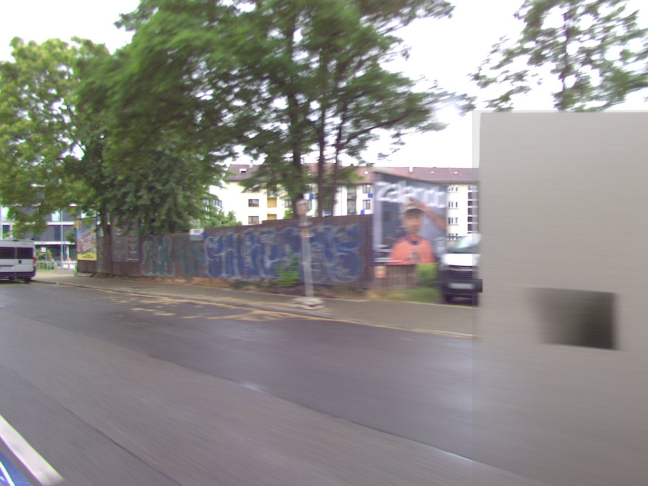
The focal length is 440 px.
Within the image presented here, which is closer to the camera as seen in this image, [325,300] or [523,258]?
[523,258]

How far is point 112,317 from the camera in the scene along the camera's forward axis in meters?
11.8

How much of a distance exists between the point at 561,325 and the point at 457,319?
2.02m

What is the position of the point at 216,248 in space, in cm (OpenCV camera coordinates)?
(-433, 20, 1788)

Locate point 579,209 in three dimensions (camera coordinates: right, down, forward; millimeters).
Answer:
(31775, -4131, 52812)

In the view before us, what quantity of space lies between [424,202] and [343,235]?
2911mm

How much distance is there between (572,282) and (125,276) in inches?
842

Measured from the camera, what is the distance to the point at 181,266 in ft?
65.3

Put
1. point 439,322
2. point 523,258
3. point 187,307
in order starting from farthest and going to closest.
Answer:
point 187,307 > point 523,258 > point 439,322

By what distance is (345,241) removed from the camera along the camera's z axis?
12957 millimetres

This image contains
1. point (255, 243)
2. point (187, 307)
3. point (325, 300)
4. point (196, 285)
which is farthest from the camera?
point (196, 285)

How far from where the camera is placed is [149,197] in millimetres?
20900

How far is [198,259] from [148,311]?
236 inches

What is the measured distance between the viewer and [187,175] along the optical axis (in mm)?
21424

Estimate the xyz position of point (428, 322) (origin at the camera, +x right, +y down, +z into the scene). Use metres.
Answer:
(2.24, 1.63, 9.18)

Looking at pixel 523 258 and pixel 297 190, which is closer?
pixel 523 258

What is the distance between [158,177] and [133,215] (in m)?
2.32

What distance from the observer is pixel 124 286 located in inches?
899

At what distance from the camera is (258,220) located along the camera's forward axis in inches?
2935

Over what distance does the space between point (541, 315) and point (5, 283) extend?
1095 inches

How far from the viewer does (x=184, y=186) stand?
20809mm

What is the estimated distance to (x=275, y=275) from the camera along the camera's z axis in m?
15.0

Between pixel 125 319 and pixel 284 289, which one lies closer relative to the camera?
pixel 125 319
